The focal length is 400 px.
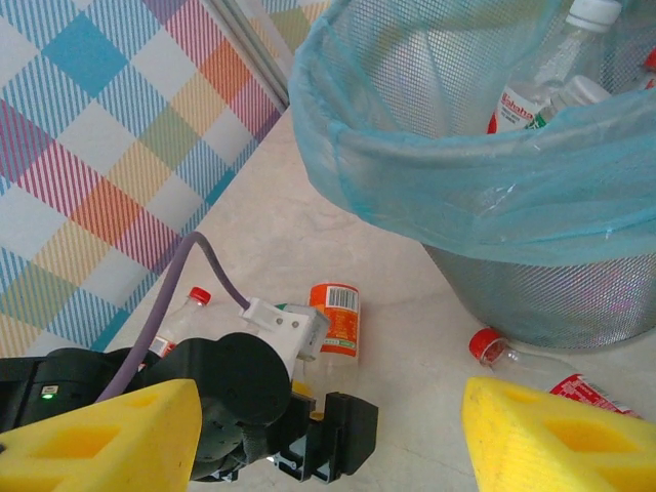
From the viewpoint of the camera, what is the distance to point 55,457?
0.202 ft

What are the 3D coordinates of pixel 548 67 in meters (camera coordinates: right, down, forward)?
(0.184, -0.147, 0.326)

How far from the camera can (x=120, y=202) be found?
0.703m

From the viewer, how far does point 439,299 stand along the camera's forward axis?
436 mm

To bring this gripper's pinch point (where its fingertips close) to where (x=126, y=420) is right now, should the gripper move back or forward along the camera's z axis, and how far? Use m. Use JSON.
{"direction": "back", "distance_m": 0.022}

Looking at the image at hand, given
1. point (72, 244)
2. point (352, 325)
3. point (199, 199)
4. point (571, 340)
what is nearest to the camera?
point (571, 340)

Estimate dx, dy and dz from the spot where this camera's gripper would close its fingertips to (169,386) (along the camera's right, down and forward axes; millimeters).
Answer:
(-34, -6, -9)

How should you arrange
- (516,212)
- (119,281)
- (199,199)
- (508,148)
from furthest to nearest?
(199,199) > (119,281) > (516,212) > (508,148)

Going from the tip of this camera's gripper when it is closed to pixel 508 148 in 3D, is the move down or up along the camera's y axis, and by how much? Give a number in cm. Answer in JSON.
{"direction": "up", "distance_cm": 7.2}

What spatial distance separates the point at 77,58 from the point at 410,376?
652 millimetres

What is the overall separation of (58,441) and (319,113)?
0.187 meters

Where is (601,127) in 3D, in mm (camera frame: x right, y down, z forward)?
(92, -40, 133)

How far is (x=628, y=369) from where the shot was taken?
0.323 m

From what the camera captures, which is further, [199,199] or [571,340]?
[199,199]

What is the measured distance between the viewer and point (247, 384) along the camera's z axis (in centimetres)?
22.6

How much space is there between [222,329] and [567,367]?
414 mm

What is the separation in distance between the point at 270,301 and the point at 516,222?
1.377ft

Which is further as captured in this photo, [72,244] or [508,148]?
[72,244]

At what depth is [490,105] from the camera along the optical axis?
0.366 m

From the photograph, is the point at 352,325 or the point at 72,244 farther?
the point at 72,244

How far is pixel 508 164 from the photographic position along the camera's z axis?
0.153m

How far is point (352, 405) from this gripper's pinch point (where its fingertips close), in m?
0.242

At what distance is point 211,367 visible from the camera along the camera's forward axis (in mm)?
217

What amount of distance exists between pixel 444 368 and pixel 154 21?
2.278 feet

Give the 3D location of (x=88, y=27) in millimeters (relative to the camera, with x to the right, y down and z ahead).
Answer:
(-356, -334, 605)

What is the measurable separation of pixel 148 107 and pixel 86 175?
157mm

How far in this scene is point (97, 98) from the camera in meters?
0.638
